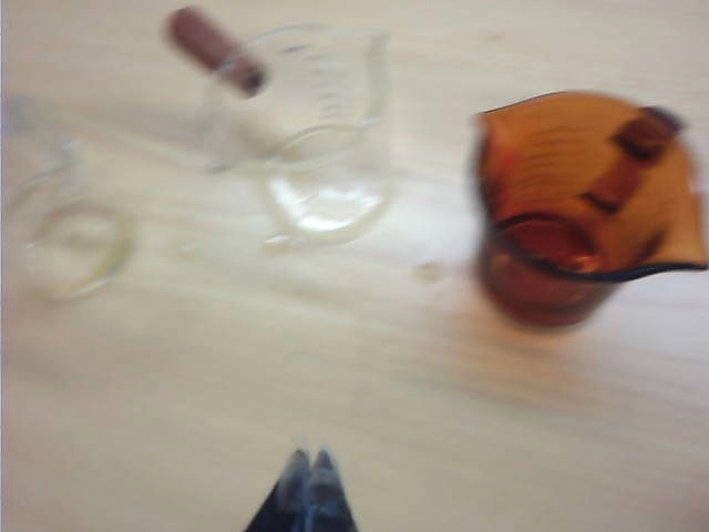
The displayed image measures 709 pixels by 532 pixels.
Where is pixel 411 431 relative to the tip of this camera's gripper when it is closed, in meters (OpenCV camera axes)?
(0.027, 0.021, 0.080)

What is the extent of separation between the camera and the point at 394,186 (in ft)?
0.698

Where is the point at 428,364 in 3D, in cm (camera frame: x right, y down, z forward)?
(2.5, 3.6, 18.4)

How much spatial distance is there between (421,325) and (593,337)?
0.199 ft

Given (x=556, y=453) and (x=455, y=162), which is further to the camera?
(x=455, y=162)

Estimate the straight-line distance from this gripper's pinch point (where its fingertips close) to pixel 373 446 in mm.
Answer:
85

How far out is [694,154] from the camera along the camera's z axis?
0.201m

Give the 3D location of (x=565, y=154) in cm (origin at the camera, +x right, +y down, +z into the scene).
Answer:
(6.5, -3.5, 16.1)

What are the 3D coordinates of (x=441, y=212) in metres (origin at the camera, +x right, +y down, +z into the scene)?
(0.033, -0.021, 0.206)

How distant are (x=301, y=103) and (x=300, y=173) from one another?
0.124 ft

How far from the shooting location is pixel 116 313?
207mm

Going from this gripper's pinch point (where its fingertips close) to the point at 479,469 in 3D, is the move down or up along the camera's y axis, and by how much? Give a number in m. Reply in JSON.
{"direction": "down", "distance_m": 0.031}

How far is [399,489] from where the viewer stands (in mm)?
170

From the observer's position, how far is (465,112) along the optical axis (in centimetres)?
22.2

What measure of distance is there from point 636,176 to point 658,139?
0.041 ft

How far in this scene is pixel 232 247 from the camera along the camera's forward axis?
21.2 cm

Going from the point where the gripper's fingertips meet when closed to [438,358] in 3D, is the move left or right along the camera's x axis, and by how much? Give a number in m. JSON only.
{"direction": "right", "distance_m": 0.037}

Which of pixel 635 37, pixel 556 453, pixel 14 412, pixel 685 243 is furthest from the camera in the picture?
pixel 635 37

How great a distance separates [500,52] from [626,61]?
54 mm

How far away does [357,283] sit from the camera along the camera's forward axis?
0.653 ft

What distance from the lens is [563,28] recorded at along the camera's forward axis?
0.761 ft

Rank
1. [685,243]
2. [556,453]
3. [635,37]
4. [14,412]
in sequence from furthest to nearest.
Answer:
[635,37] > [14,412] > [556,453] > [685,243]

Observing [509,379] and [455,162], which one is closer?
[509,379]

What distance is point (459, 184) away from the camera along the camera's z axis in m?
0.209

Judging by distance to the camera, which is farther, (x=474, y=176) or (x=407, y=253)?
(x=407, y=253)

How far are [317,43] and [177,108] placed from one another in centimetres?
7.4

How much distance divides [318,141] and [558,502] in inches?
6.61
